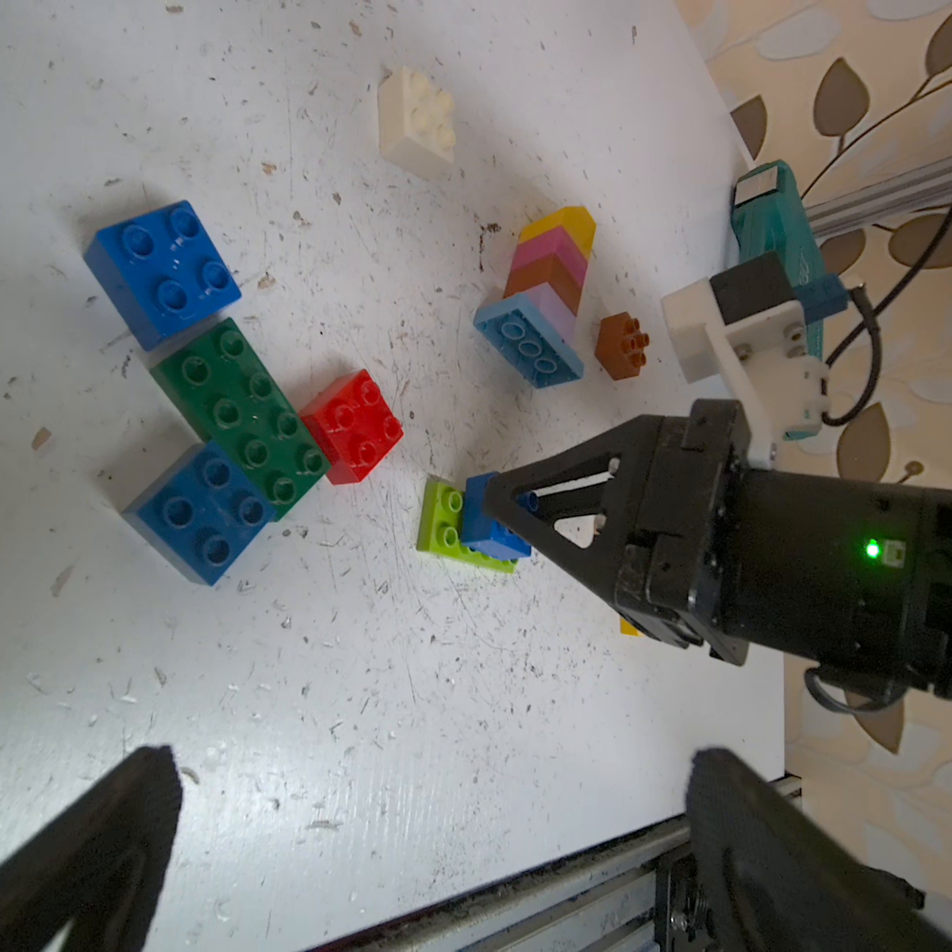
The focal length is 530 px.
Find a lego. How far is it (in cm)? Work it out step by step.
Position in the image: (153, 259)
Opposite edges: (110, 299), (210, 240)
Size in the image = sqrt((210 - 110)**2 + (299 - 240)**2) = 116 px
Real size ~ 3.5 cm
Distance = focal length * real size / size in the image = 530 * 3.5 / 116 = 16.0 cm
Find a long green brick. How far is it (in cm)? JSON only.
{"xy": [444, 497], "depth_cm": 25.2}
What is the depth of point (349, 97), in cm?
23.9
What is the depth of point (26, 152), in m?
0.16
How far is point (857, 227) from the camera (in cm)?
75.8
